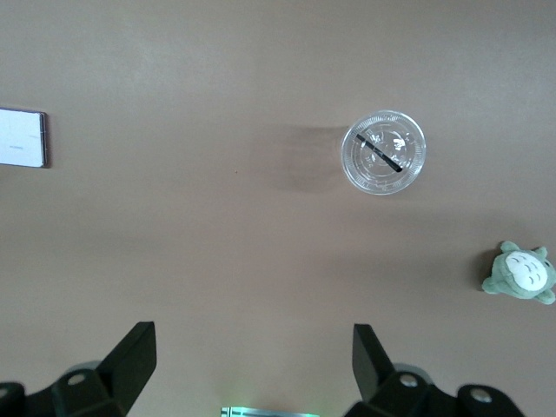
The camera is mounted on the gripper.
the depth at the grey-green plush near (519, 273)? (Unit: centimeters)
Approx. 51 centimetres.
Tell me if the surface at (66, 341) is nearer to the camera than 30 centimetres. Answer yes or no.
No.
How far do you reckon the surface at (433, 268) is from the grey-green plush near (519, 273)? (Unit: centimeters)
Approx. 12 centimetres.
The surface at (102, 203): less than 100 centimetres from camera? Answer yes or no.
Yes.
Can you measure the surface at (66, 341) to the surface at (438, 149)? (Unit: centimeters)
Approx. 75 centimetres.
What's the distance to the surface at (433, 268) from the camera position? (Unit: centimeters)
Approx. 58 centimetres.
